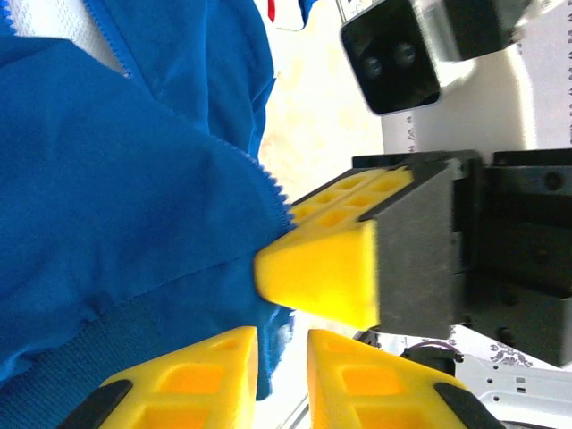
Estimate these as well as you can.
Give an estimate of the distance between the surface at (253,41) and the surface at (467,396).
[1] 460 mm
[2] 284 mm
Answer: 2
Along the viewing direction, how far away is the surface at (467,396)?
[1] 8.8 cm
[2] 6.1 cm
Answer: 2
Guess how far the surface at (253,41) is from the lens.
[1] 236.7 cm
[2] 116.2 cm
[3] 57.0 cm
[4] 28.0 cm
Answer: 4
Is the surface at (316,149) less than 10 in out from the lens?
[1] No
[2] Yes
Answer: 1
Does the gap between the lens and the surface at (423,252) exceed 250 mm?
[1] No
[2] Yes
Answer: 1
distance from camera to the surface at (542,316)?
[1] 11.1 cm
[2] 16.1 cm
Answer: 1
